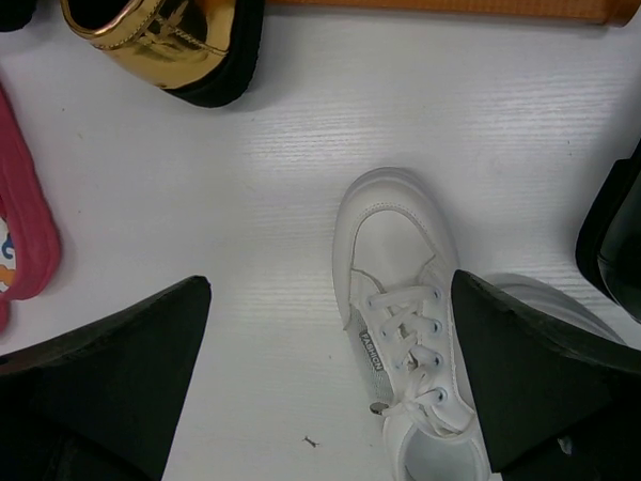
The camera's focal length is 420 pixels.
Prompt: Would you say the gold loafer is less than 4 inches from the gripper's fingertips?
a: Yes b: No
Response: b

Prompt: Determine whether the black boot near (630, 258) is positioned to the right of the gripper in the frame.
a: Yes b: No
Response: a

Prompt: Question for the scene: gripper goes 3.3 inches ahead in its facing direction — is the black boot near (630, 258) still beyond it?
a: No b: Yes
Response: a

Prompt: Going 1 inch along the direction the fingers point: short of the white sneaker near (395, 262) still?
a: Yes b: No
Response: a

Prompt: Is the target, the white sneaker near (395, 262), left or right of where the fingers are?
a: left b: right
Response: b

